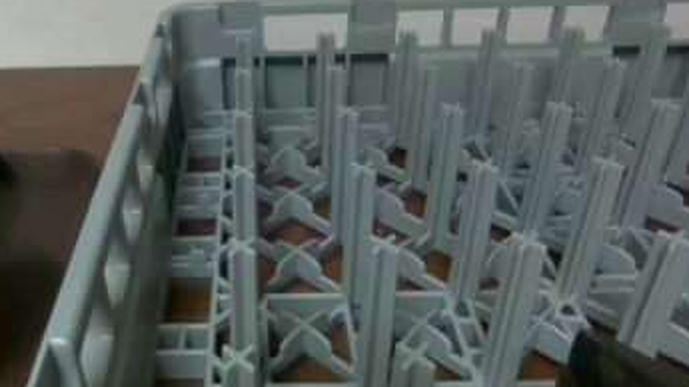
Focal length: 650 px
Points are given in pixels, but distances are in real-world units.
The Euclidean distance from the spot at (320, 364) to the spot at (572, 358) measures 21.7 centimetres.
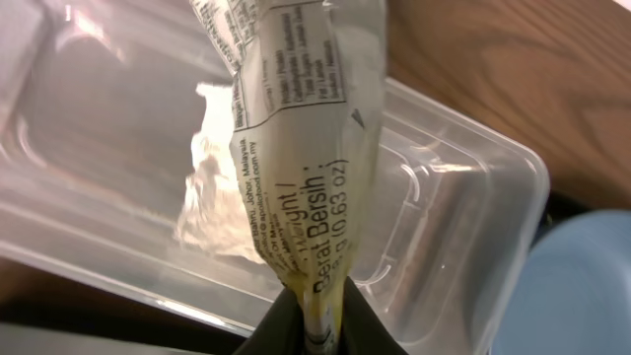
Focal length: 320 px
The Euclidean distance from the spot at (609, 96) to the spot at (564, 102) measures 4.7 centimetres.
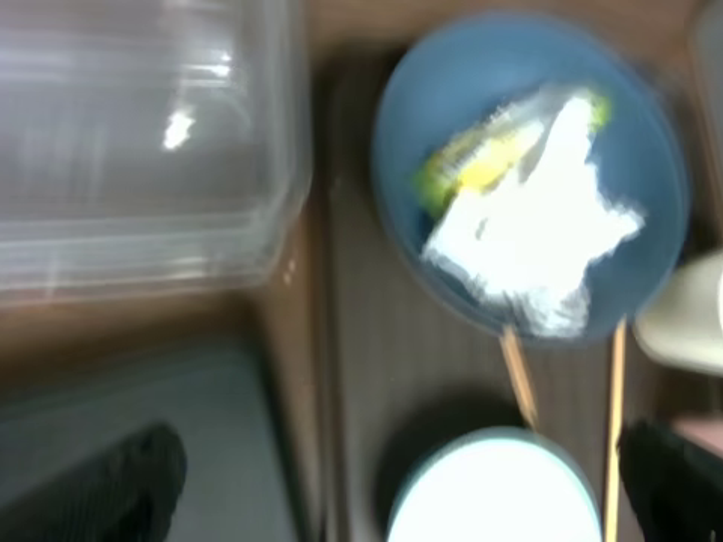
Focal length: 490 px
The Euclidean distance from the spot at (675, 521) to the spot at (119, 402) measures 25.8 centimetres.
